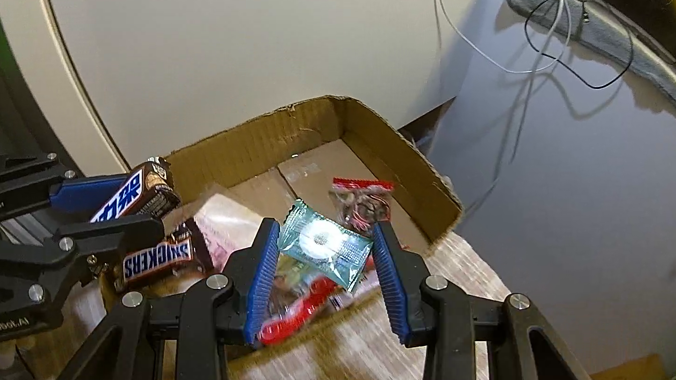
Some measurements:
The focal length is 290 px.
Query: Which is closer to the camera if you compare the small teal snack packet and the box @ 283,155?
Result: the small teal snack packet
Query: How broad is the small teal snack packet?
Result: 2.1 centimeters
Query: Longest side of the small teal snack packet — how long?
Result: 4.0 centimeters
